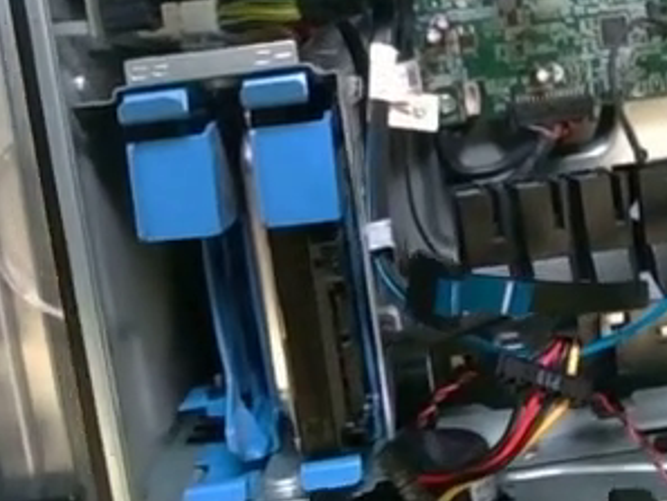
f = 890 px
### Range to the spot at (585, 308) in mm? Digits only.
214

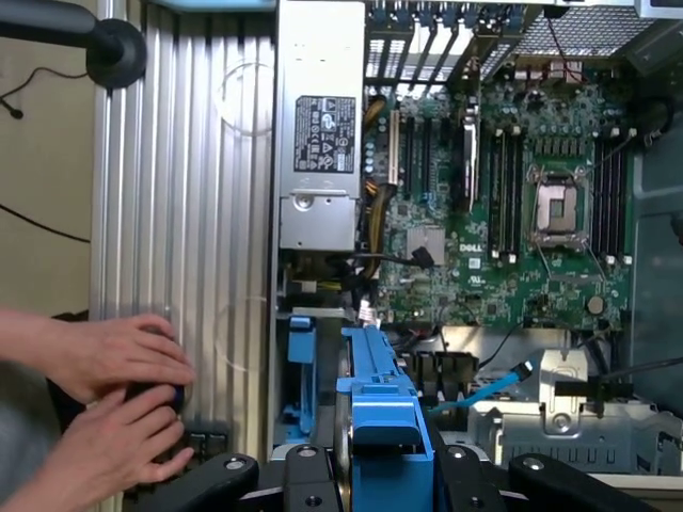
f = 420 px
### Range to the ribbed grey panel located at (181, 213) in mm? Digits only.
527

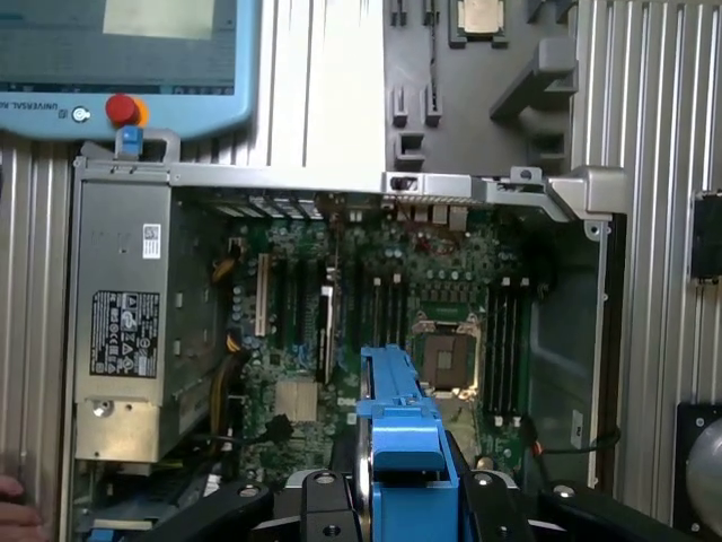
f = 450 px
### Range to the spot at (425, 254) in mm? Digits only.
479

